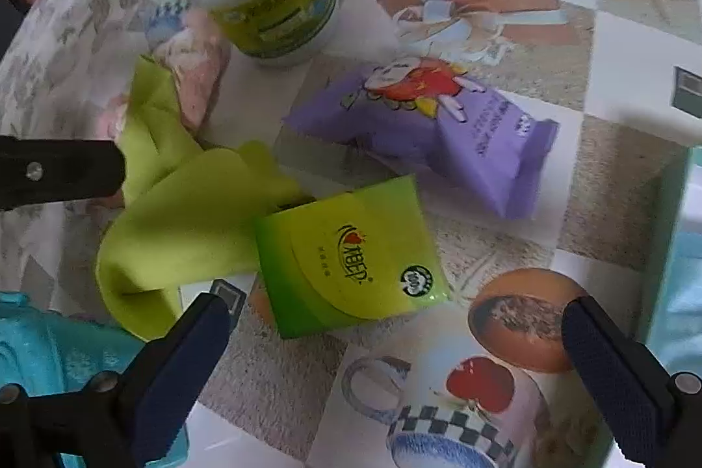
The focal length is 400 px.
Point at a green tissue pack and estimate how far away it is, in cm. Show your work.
Location: (346, 259)
Edge pixels: (331, 197), (366, 320)
Apparent span = √((366 - 331)² + (320 - 197)²) = 128 px
Real span ≈ 4.5 cm
Depth = focal length × real span / apparent span = 400 × 4.5 / 128 = 14.1 cm
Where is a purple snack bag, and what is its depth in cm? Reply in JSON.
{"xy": [415, 112], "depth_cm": 12.9}
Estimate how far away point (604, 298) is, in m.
0.136
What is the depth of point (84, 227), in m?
0.194
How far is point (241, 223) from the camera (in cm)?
14.5
